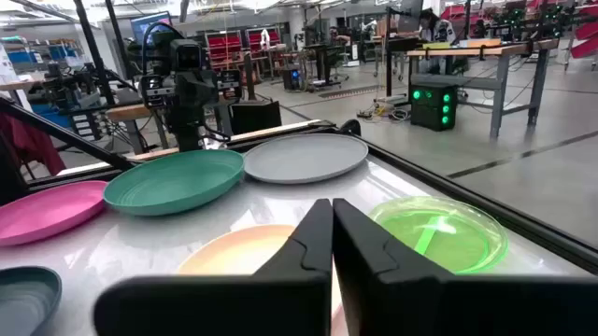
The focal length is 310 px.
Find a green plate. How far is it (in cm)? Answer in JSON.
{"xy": [173, 183], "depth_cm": 62.3}
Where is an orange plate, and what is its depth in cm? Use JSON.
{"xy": [234, 256], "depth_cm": 38.1}
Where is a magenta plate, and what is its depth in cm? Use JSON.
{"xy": [47, 213], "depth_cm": 55.8}
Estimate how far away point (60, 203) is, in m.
0.59
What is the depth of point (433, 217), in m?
0.41
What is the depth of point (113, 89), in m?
2.02
